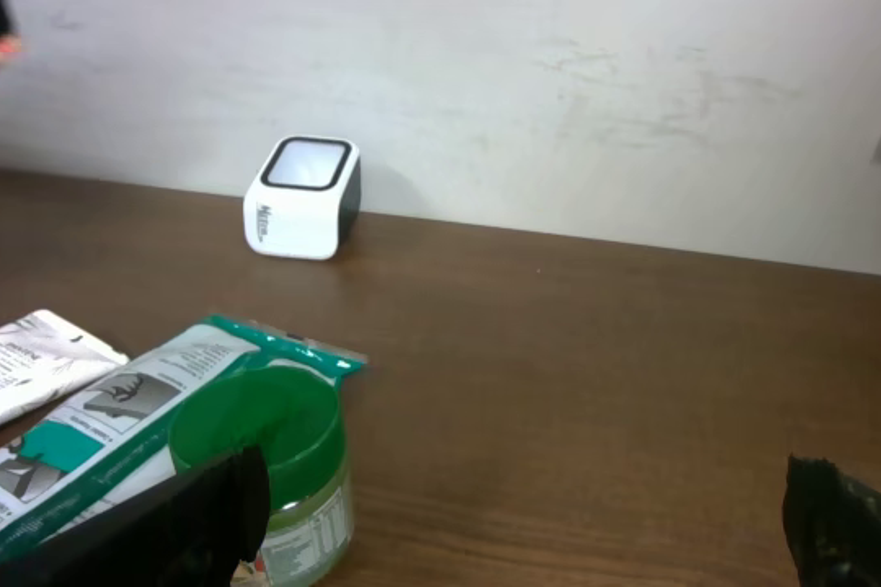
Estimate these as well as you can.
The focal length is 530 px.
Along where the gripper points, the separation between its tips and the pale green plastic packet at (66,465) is 0.131 metres.
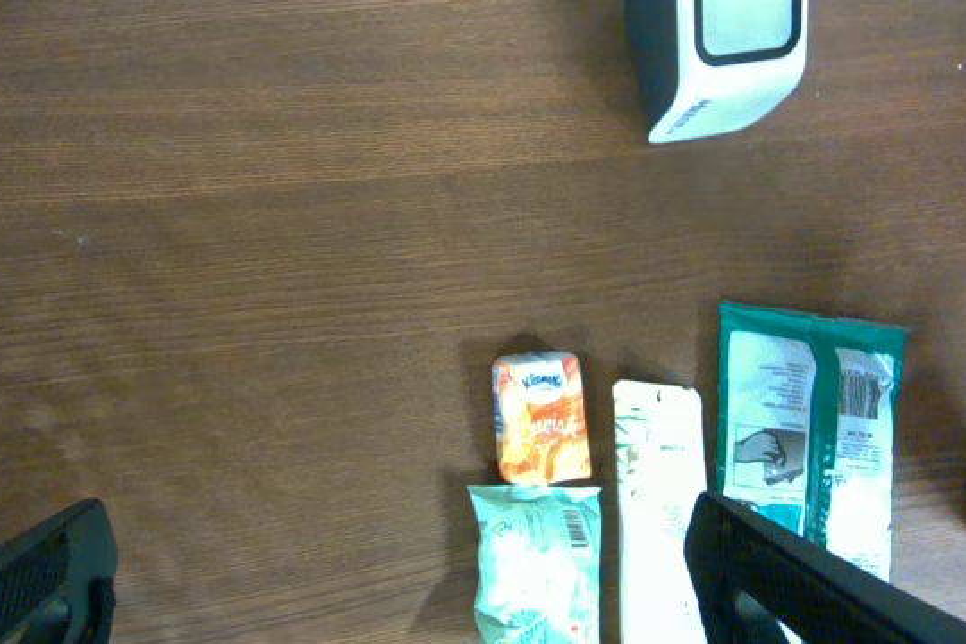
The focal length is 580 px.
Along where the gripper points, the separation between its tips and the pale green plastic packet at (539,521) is 0.187 metres.
